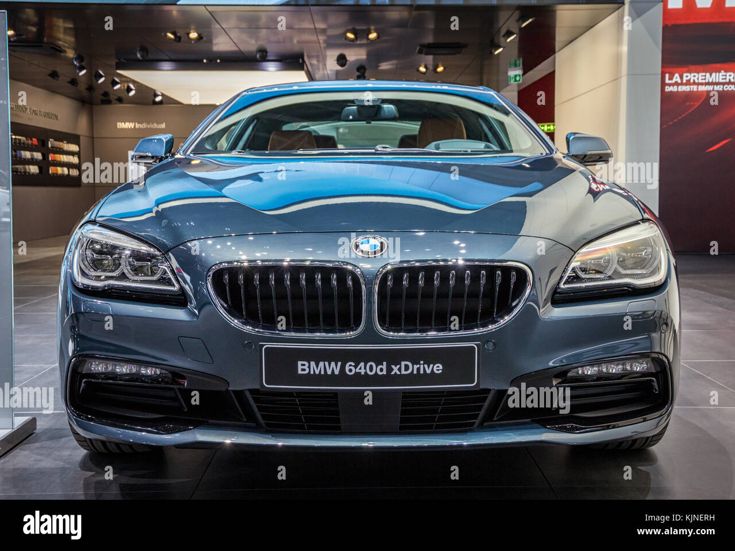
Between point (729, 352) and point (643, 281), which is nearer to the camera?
point (643, 281)

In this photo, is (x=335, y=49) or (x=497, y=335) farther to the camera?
(x=335, y=49)

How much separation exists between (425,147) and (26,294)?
4.93 m

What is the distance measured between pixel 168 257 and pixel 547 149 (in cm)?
146

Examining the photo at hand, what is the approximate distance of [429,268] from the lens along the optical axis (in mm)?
1577

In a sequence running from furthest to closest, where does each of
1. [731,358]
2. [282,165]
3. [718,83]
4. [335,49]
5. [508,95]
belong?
[508,95], [335,49], [718,83], [731,358], [282,165]

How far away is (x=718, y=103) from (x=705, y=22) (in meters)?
1.05

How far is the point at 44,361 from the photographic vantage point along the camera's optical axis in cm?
362

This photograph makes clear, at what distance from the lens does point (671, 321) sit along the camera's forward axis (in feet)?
5.47

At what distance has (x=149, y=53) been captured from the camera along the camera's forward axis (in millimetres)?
11938

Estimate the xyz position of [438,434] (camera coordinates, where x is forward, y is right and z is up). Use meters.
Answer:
(1.59, 0.17, -0.37)

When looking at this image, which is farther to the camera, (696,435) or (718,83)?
(718,83)

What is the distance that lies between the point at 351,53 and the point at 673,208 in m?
5.99

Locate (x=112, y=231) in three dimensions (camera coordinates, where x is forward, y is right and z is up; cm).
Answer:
(171, -64, 11)

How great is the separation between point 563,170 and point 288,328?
1.03 meters

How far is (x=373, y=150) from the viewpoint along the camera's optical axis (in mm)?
2385

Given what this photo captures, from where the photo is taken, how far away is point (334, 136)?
3.16 m

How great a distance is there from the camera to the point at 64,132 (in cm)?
1677

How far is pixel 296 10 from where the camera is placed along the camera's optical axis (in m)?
8.88

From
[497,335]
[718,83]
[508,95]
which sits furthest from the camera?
[508,95]

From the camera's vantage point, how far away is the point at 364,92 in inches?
115

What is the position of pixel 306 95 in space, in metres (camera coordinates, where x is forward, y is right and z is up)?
(2.91, -0.26, 0.77)

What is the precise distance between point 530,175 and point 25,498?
5.67 feet
